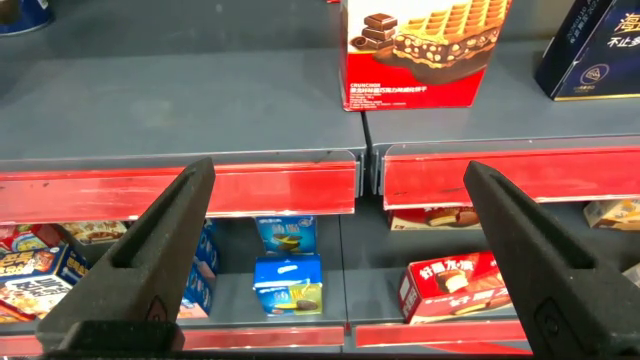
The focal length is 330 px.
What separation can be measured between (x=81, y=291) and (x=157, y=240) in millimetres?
19

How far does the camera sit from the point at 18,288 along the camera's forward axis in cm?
43.6

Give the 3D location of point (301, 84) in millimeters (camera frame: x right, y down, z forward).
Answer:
(-13, -74, 255)

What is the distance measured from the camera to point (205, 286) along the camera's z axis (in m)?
0.506

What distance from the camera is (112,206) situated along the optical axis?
0.741 feet

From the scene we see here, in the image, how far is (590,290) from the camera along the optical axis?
71 millimetres

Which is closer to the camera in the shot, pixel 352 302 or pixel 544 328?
pixel 544 328

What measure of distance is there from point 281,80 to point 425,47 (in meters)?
0.112

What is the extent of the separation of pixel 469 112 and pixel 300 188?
0.429 ft

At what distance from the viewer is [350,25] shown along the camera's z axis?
0.188m

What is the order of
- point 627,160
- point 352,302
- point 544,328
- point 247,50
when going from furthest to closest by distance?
point 352,302, point 247,50, point 627,160, point 544,328

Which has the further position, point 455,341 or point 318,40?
point 455,341

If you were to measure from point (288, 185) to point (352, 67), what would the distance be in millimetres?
87

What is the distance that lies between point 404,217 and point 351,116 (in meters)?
0.388

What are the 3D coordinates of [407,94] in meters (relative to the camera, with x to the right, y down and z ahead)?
(0.062, -0.058, 0.224)

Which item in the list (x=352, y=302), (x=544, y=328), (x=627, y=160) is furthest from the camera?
(x=352, y=302)

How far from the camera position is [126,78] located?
0.878 ft

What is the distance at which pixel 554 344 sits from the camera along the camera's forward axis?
0.076 m

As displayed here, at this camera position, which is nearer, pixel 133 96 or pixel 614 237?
pixel 133 96

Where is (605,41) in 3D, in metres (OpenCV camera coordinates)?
(0.179, -0.085, 0.201)

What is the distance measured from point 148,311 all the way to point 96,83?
26.2 cm

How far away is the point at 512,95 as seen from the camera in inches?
9.40

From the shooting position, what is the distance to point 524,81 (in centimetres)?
24.8
